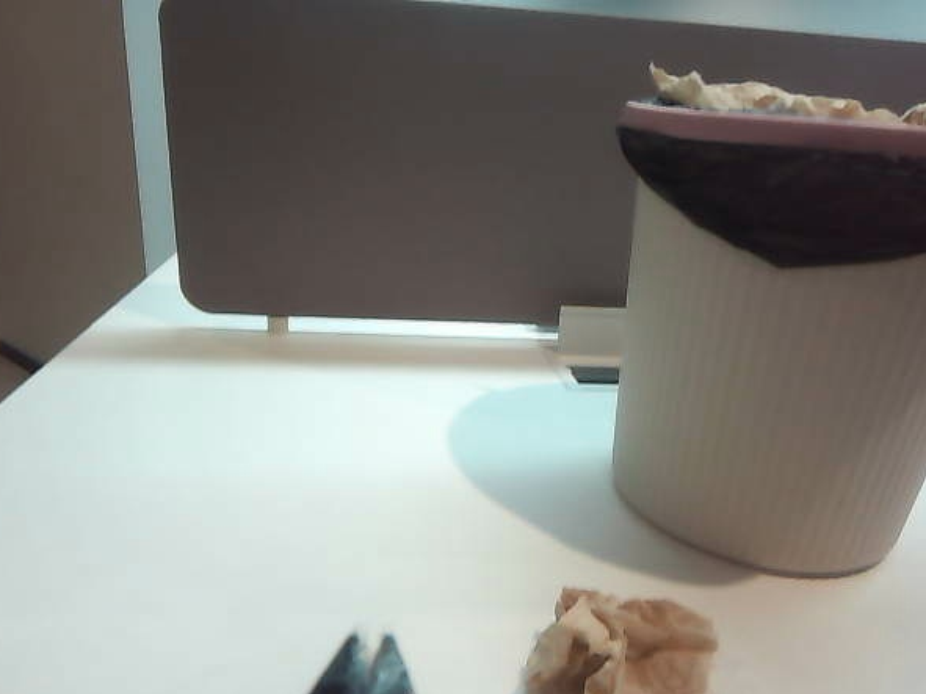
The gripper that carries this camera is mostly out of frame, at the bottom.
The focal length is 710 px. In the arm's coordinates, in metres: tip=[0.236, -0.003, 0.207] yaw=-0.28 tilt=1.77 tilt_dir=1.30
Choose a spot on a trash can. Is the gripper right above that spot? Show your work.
Trash can: pixel (774, 408)
Spot straight below the gripper: below the image
Error right in the image ~ 0.197 m
Error up in the image ~ 0.297 m
Image right, in the arm's axes = (cos(yaw), sin(yaw)) = (cos(-0.28), sin(-0.28)) = (0.961, -0.276)
Image up, in the arm's axes = (-sin(yaw), cos(yaw)) = (0.276, 0.961)
Move = error right * image right + error up * image up = 0.197 * (0.961, -0.276) + 0.297 * (0.276, 0.961) = (0.271, 0.231) m
Goal = tip + move = (0.236, -0.003) + (0.271, 0.231) = (0.507, 0.228) m
Distance to move = sqrt(0.271**2 + 0.231**2) = 0.356 m
Lined up (within 0.02 m)? 0.356 >= 0.02, so no
